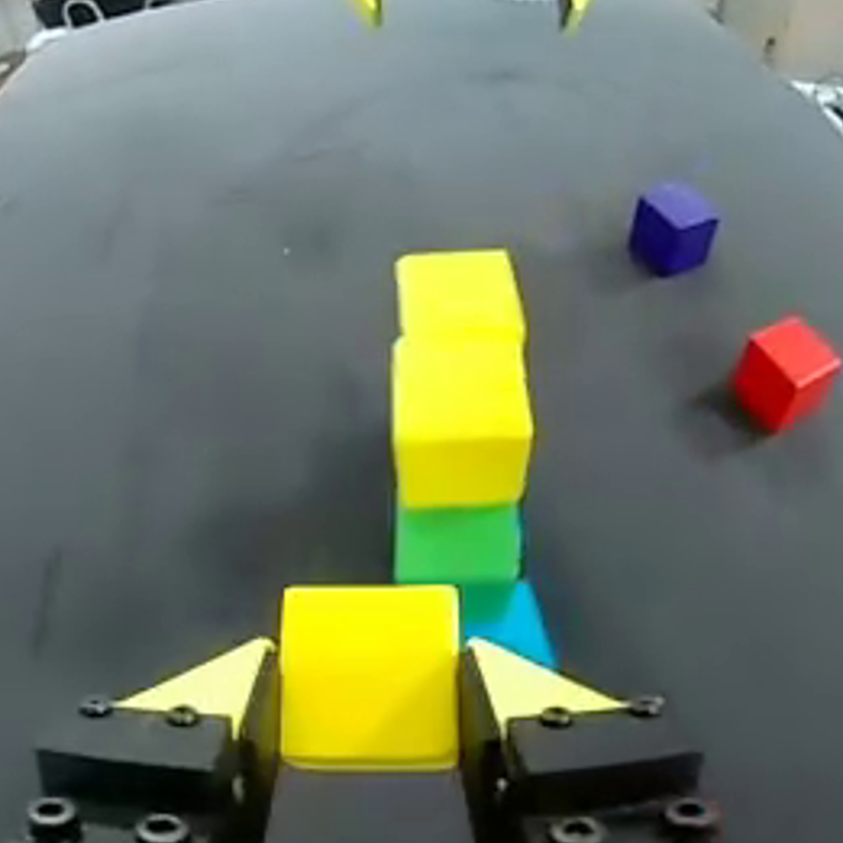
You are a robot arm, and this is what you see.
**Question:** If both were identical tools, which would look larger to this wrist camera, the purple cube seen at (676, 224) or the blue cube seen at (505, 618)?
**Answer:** The blue cube

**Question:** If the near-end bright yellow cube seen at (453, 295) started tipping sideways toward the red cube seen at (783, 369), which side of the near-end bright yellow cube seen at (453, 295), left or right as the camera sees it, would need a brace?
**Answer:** Right

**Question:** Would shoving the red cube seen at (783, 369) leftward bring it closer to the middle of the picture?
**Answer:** Yes

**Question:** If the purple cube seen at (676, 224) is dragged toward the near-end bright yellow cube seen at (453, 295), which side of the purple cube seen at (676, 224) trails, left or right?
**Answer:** Right

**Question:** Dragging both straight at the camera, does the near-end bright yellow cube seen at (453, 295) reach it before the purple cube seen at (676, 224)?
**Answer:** Yes

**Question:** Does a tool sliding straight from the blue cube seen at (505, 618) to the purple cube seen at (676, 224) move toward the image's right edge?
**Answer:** Yes

